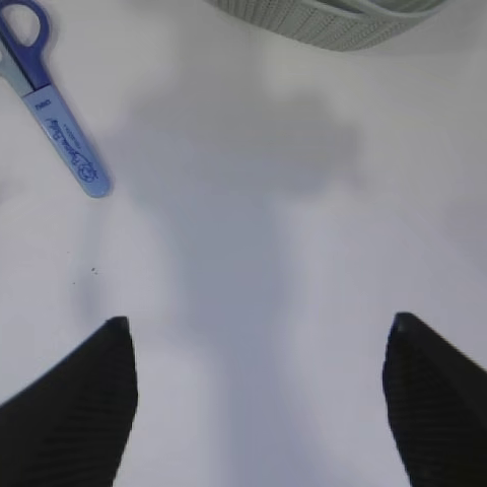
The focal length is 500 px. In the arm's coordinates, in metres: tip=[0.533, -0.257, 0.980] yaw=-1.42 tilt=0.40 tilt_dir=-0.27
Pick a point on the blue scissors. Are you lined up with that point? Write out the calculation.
Blue scissors: at (33, 86)
Spot straight below the gripper: (201, 245)
Error right in the image ≈ -0.093 m
Error up in the image ≈ 0.093 m
Image right, in the arm's axes = (cos(yaw), sin(yaw)) = (cos(-1.42), sin(-1.42)) = (0.150, -0.989)
Image up, in the arm's axes = (-sin(yaw), cos(yaw)) = (0.989, 0.150)
Move = error right * image right + error up * image up = -0.093 * (0.150, -0.989) + 0.093 * (0.989, 0.150) = (0.078, 0.106) m
Target = tip + move = (0.533, -0.257) + (0.078, 0.106) = (0.611, -0.151) m
Length of the move = sqrt(0.078^2 + 0.106^2) = 0.132 m
Lined up (within 0.02 m)? 0.132 >= 0.02, so no
